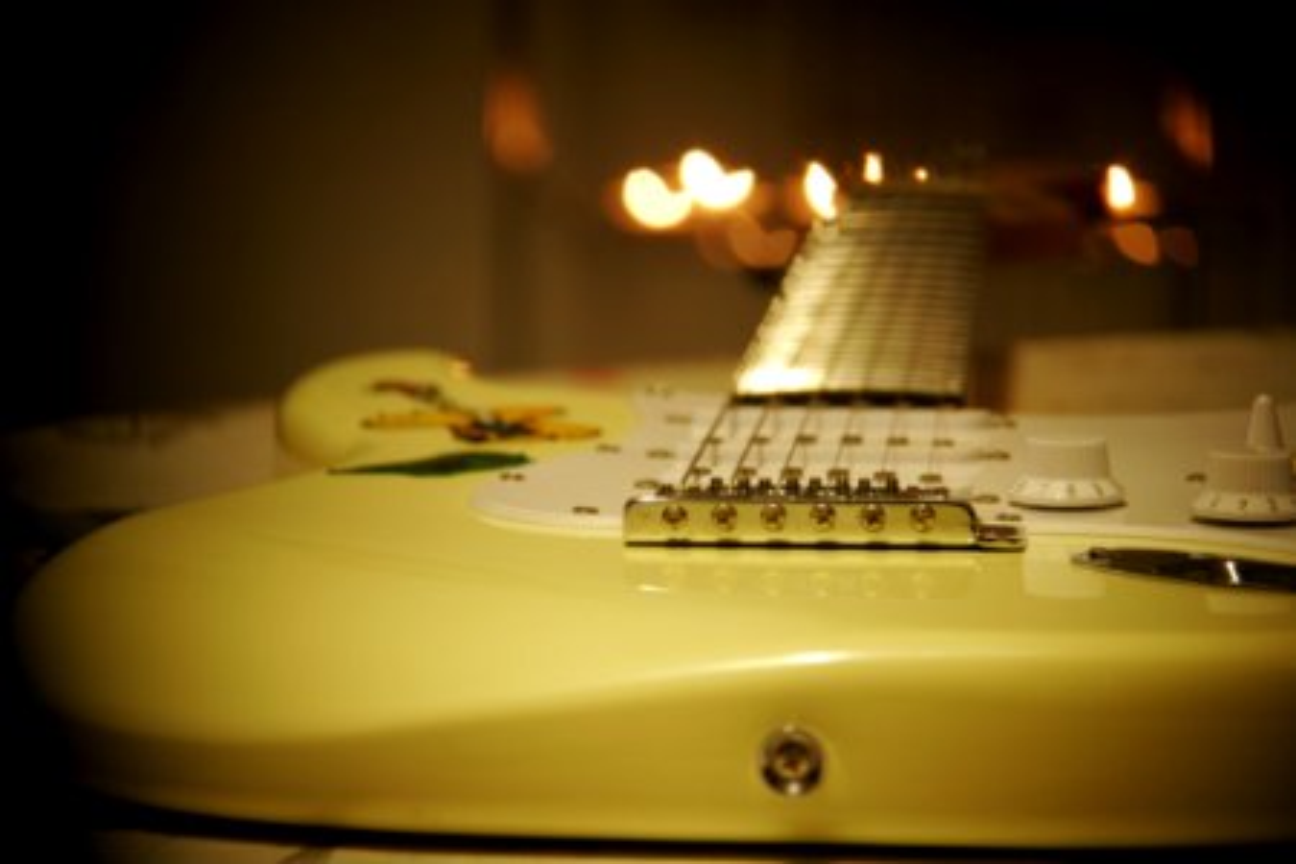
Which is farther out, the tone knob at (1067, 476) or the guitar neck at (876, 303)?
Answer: the guitar neck
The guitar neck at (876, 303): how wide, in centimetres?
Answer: approximately 6.7 centimetres
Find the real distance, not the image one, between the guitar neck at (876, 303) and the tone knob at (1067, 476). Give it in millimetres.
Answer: approximately 189 millimetres
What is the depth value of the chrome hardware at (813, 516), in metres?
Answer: approximately 0.488 metres
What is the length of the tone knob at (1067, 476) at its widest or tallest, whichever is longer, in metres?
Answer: approximately 0.021 metres
